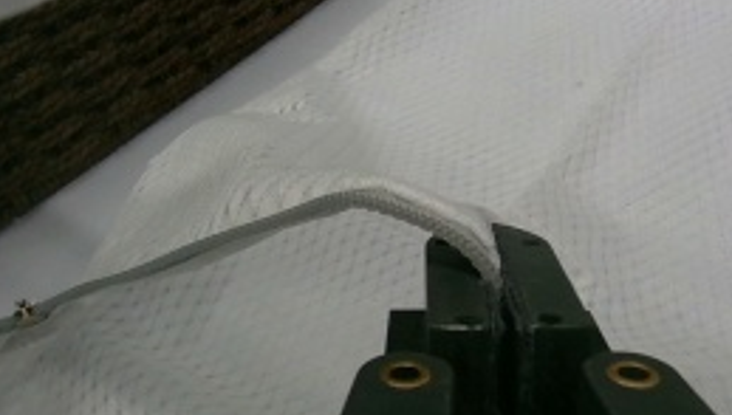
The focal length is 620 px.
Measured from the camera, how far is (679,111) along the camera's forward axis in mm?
245

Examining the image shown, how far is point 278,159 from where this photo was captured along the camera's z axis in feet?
0.854

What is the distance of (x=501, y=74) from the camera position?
279mm

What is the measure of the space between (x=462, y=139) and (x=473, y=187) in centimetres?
2.8

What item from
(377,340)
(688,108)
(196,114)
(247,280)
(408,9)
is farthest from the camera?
(408,9)

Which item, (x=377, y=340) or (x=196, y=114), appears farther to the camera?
(x=196, y=114)

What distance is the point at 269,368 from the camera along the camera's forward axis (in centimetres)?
19.5

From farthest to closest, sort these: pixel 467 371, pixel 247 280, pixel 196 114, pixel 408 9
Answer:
pixel 408 9 > pixel 196 114 > pixel 247 280 > pixel 467 371

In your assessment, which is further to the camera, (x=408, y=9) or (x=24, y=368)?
(x=408, y=9)

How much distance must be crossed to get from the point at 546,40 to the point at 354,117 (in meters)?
0.102

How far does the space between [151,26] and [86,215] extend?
0.275 ft

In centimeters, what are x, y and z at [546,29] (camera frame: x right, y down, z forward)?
(8.9, -8.7, 29.7)

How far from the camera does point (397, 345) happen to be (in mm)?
87

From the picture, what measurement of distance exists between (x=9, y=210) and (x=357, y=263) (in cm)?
14.4

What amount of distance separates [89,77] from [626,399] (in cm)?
25.1

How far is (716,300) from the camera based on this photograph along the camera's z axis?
0.184 metres

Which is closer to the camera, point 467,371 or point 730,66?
point 467,371

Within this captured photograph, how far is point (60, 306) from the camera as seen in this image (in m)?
0.227

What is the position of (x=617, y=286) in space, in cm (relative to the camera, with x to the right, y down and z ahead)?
(8.3, 2.6, 19.3)

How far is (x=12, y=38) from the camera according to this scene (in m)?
0.236

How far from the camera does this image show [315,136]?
0.268m

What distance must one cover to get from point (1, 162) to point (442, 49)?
0.192 metres

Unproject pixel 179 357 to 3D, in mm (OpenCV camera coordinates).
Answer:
(-60, 49, 204)
